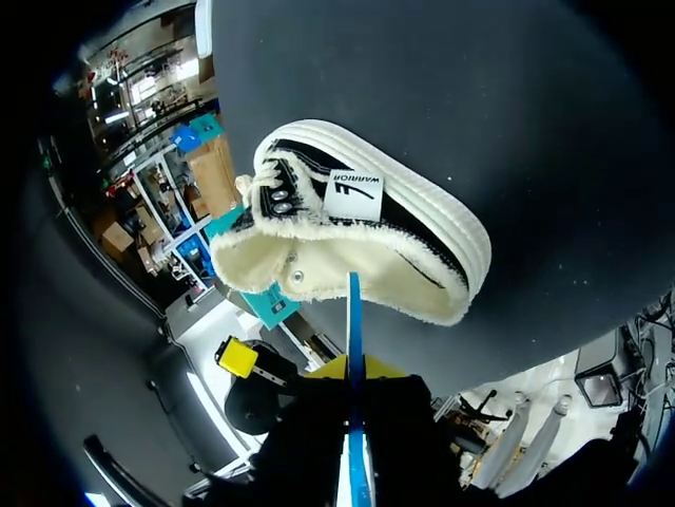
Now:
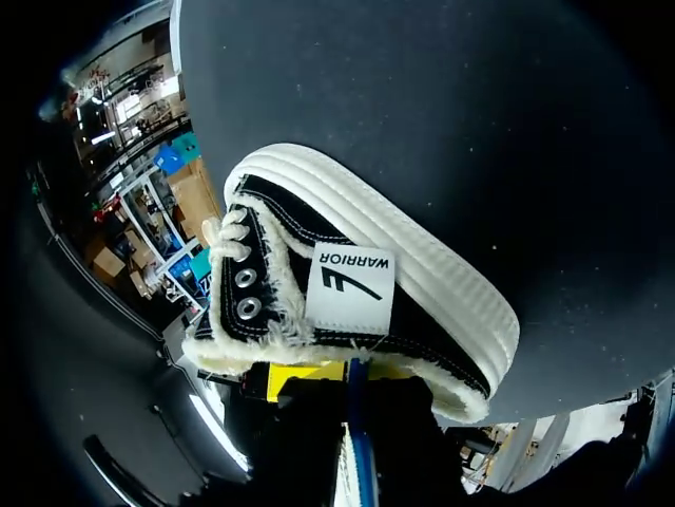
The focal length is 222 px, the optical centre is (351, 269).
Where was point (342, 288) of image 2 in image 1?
[348, 193]
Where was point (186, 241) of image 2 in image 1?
[196, 220]
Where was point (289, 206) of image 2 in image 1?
[312, 155]
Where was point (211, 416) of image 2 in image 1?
[206, 394]
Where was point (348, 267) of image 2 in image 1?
[352, 182]
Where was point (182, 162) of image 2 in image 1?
[200, 141]
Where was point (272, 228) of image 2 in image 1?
[299, 167]
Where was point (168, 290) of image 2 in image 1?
[174, 268]
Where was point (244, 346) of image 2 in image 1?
[279, 222]
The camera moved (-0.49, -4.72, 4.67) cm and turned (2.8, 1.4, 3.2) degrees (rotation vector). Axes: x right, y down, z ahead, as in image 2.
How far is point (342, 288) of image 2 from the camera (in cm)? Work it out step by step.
In image 1: (348, 193)
Lens distortion: small
Corrected for the turn = (348, 193) rotated by (-2.8, -1.4, -3.2) degrees = (339, 205)
Parallax in y = 205 - 288 = -83 px
Pixels from centre = 205 - 269 = -64 px
Depth = (focal length × move down - pixels from centre × move ahead) / parallax = (222 × (-4.72) - (-64) × 4.67) / (-83) = (-1047.84 - (-298.88)) / (-83) = -748.96 / (-83) = 9.0 cm
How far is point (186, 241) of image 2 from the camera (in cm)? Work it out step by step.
In image 1: (196, 220)
Lens distortion: too large to triangulate
Estimated depth ≈ 240.9 cm
